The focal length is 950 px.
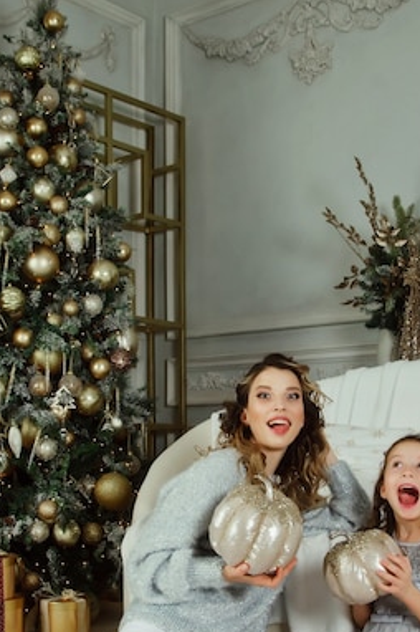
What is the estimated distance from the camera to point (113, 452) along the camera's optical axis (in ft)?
11.7

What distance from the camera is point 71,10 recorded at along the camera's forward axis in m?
4.94

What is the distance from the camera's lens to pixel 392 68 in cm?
440

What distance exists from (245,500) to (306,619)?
64 cm

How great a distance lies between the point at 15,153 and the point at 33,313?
599mm

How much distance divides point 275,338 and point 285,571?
279cm

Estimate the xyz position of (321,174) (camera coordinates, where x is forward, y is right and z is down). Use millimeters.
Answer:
(4584, 533, -672)

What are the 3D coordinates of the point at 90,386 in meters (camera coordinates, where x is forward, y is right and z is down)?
(3.50, -0.44, 0.26)

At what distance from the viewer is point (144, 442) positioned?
4086 millimetres

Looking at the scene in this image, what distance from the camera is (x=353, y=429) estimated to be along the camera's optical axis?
300 cm

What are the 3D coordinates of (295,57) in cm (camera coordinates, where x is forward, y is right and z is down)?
(474, 42, -126)

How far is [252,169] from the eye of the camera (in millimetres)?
4874

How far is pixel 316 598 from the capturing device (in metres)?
2.33

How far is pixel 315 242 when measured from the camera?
4.57m

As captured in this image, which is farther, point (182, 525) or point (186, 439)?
point (186, 439)

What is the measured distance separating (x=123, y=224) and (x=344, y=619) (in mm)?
2015

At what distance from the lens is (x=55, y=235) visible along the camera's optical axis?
11.4 ft

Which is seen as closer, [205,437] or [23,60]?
[205,437]

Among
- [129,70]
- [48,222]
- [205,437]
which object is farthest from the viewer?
[129,70]

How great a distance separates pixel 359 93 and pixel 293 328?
1.14 metres

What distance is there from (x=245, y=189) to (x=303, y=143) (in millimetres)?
399

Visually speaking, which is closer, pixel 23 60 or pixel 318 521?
pixel 318 521

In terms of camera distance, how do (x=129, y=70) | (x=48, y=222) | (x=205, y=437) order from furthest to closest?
(x=129, y=70)
(x=48, y=222)
(x=205, y=437)
